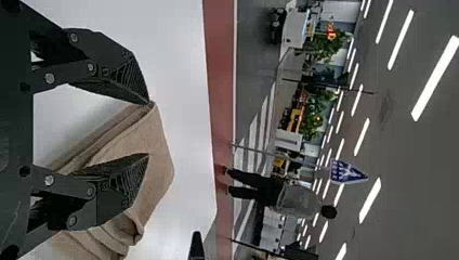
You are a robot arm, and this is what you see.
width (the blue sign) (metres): 0.4
